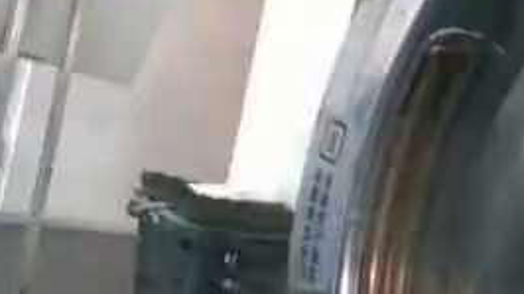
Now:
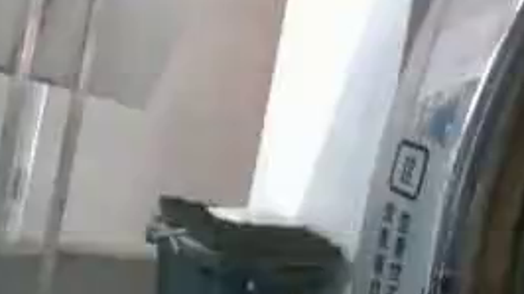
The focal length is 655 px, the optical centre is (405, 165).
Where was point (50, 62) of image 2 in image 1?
[38, 40]
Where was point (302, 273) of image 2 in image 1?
[271, 245]
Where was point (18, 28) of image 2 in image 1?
[8, 8]
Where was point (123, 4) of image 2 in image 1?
out of view
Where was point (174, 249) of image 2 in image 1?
[154, 222]
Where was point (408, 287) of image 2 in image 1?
[323, 230]
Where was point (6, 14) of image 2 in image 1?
out of view
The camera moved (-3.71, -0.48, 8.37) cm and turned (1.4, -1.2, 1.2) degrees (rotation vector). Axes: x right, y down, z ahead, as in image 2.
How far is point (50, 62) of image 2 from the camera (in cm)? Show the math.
Match in image 1: (38, 40)
Lens distortion: small
Without the rotation = (38, 40) rotated by (-1.4, 1.2, -1.2) degrees = (55, 65)
Shift in x = 55 - 50 = 5 px, too small to triangulate
Depth by eye ≈ 129.9 cm
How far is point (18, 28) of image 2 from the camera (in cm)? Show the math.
Match in image 1: (8, 8)
Lens distortion: too large to triangulate
Depth by eye ≈ 123.0 cm
